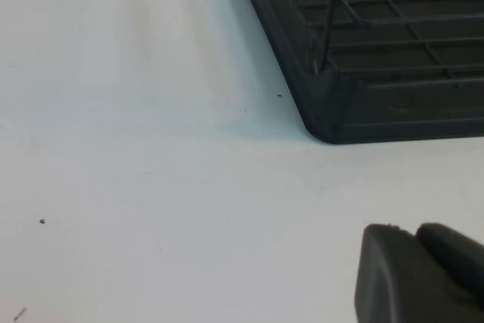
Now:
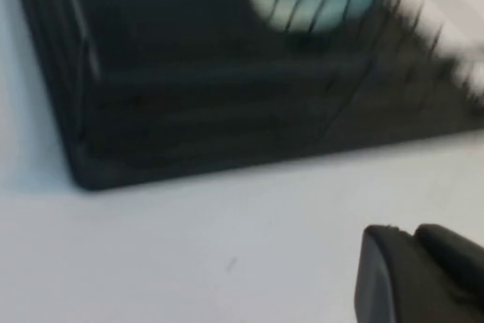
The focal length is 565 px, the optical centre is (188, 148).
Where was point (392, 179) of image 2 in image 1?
out of view
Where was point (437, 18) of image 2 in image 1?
out of view
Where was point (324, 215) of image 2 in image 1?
out of view
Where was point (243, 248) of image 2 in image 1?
out of view
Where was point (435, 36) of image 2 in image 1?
out of view
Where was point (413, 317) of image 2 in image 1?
on the gripper
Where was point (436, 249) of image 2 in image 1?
on the gripper
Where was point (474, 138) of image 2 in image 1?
out of view
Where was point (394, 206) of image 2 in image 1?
out of view
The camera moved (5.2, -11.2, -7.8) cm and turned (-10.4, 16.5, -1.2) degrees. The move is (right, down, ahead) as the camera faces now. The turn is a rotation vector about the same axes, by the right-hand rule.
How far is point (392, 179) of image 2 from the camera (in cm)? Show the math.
Same point in image 1: out of view, so can't triangulate
Depth ≈ 49.1 cm
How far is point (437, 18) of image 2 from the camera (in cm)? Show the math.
Same point in image 1: out of view, so can't triangulate
Depth ≈ 69.2 cm
